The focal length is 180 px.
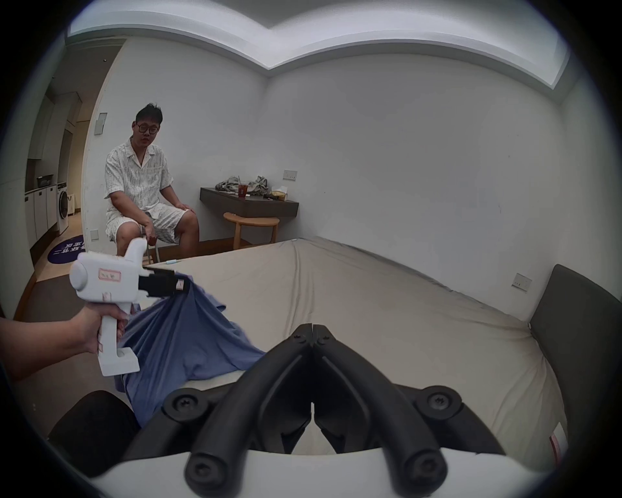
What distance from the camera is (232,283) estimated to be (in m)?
0.681

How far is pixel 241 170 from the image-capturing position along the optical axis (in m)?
2.031

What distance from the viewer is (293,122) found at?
160.1cm

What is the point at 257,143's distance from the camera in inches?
76.29

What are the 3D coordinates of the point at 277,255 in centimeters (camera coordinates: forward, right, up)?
(103.7, -19.0, -3.6)

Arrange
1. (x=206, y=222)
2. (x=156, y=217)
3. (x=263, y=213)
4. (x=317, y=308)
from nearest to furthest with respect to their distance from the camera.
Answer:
(x=317, y=308) < (x=156, y=217) < (x=263, y=213) < (x=206, y=222)

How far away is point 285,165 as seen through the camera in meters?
1.745

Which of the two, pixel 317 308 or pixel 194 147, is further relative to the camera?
pixel 194 147

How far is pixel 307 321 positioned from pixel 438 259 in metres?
1.055

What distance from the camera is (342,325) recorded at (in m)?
0.579

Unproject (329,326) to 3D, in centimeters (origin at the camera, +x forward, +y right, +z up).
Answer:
(56.0, 6.2, -24.8)

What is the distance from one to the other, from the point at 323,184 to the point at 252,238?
3.558ft

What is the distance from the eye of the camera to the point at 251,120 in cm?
182.9

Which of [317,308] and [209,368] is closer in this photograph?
[209,368]

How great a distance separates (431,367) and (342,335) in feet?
1.030

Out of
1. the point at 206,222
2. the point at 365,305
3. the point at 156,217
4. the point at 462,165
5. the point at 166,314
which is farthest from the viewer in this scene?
the point at 206,222

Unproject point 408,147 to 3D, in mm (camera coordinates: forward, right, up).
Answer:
(1078, 705, 736)

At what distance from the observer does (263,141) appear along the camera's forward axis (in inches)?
74.11

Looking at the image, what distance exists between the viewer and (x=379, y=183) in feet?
4.135

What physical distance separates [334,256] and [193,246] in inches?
40.75

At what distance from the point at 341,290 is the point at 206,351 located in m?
0.605

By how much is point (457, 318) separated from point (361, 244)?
897 millimetres

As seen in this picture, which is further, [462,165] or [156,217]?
[156,217]
